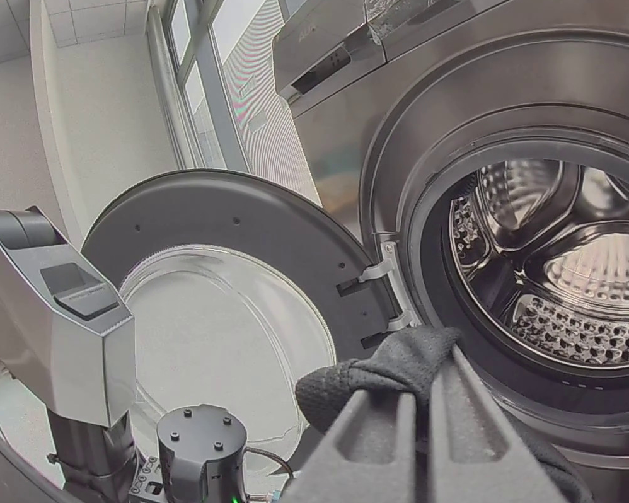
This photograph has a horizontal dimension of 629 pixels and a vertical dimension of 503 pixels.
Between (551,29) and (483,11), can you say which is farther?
(483,11)

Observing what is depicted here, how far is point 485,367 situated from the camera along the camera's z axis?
363 millimetres

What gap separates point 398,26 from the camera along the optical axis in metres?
0.22

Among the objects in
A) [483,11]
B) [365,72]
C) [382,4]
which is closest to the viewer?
[483,11]

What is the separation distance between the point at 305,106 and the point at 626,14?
14.15 inches

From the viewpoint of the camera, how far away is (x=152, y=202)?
387 millimetres

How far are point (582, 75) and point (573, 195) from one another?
0.36 metres

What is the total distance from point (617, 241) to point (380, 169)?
0.41 metres

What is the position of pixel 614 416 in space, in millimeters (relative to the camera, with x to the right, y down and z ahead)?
(271, 189, 230)

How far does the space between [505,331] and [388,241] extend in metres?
0.20

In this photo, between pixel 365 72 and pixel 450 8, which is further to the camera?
pixel 365 72

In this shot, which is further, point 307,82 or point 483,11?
point 307,82

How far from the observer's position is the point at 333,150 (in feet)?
1.26

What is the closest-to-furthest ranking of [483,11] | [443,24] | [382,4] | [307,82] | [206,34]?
1. [483,11]
2. [443,24]
3. [382,4]
4. [307,82]
5. [206,34]

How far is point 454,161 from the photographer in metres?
0.25

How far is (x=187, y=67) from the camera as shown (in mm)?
3068

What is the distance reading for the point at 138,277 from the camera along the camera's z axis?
418 millimetres

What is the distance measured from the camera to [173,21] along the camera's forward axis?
3.10m

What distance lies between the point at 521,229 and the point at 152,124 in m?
4.05

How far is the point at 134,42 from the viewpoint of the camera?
3.44m

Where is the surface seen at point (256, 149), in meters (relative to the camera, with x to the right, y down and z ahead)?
(-0.438, -0.708, 2.323)

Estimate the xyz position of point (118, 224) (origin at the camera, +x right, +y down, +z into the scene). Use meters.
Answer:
(-0.245, -0.022, 0.402)

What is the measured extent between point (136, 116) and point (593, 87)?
4280 millimetres
